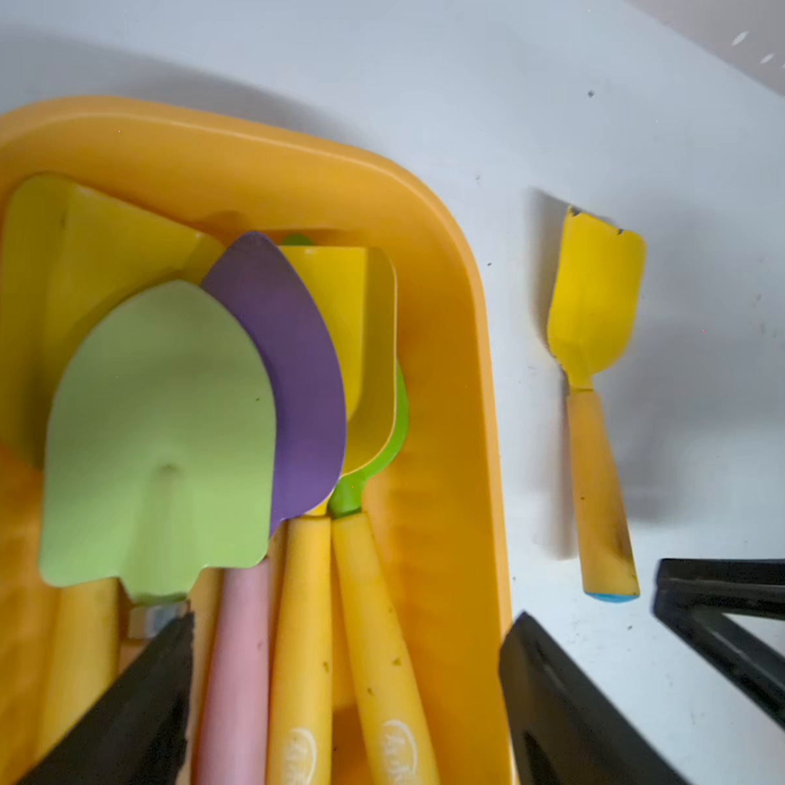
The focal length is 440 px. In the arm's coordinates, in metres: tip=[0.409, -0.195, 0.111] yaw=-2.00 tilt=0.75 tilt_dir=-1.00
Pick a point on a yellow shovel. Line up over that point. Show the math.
Yellow shovel: at (602, 252)
Spot straight below the gripper: (260, 558)
Gap right in the picture ≈ 0.197 m
Gap up in the picture ≈ 0.145 m
Picture right, in the arm's axes = (cos(yaw), sin(yaw)) = (cos(-2.00), sin(-2.00)) = (-0.416, -0.909)
Picture up, in the arm's axes = (-sin(yaw), cos(yaw)) = (0.909, -0.416)
Move = gap right × picture right + gap up × picture up = 0.197 × (-0.416, -0.909) + 0.145 × (0.909, -0.416) = (0.050, -0.239) m
Goal = tip + move = (0.409, -0.195) + (0.050, -0.239) = (0.459, -0.434) m
Length of the move = √(0.050² + (-0.239)²) = 0.244 m
Lined up to begin with (within 0.02 m)? 0.244 ≥ 0.02, so no
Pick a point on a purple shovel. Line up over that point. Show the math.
Purple shovel: at (252, 282)
Spot straight below the gripper: (260, 558)
Gap right in the picture ≈ -0.010 m
Gap up in the picture ≈ 0.093 m
Picture right, in the arm's axes = (cos(yaw), sin(yaw)) = (cos(-2.00), sin(-2.00)) = (-0.416, -0.909)
Picture up, in the arm's axes = (-sin(yaw), cos(yaw)) = (0.909, -0.416)
Move = gap right × picture right + gap up × picture up = -0.010 × (-0.416, -0.909) + 0.093 × (0.909, -0.416) = (0.089, -0.030) m
Goal = tip + move = (0.409, -0.195) + (0.089, -0.030) = (0.498, -0.225) m
Length of the move = √(0.089² + (-0.030)²) = 0.094 m
Lined up to begin with (within 0.02 m)? 0.094 ≥ 0.02, so no
